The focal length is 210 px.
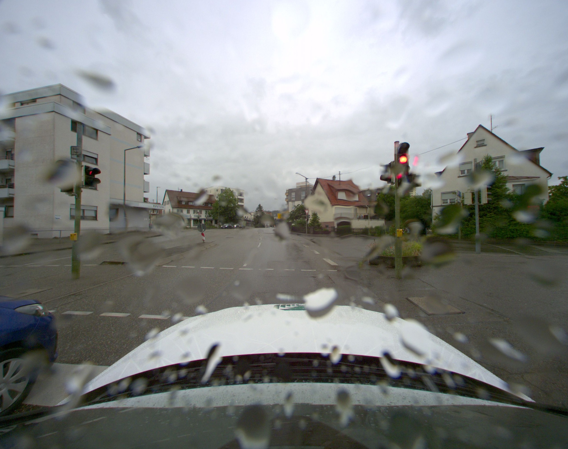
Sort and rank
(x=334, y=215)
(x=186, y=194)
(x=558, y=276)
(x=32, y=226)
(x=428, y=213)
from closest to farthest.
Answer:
(x=558, y=276)
(x=32, y=226)
(x=428, y=213)
(x=334, y=215)
(x=186, y=194)

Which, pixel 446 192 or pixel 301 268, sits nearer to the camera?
pixel 301 268

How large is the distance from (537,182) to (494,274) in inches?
847

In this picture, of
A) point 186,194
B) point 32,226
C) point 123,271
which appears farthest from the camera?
point 186,194

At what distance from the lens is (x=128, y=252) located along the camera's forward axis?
36.5 ft

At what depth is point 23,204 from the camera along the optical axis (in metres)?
20.8

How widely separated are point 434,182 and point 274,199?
43.9 meters

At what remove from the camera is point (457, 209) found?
72.4 ft

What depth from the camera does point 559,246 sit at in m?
14.5

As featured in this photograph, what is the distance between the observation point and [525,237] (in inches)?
665

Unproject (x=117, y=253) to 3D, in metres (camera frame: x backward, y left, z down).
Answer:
(-10.73, 8.61, 1.51)

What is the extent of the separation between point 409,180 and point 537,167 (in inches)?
912

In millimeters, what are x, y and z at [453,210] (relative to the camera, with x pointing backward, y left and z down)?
(-22254, -17313, -1299)

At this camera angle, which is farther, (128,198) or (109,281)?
(128,198)

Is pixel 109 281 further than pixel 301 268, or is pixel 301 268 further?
pixel 301 268

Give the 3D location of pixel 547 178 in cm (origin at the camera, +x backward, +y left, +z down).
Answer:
(-1816, -2214, -380)

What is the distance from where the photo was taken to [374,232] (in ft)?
82.4

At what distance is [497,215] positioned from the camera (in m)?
18.1

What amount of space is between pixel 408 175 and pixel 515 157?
75.4 feet

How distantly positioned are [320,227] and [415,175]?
26979 millimetres

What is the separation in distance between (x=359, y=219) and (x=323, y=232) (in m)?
5.58

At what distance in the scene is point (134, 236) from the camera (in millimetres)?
21858

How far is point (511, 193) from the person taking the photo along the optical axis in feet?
62.6
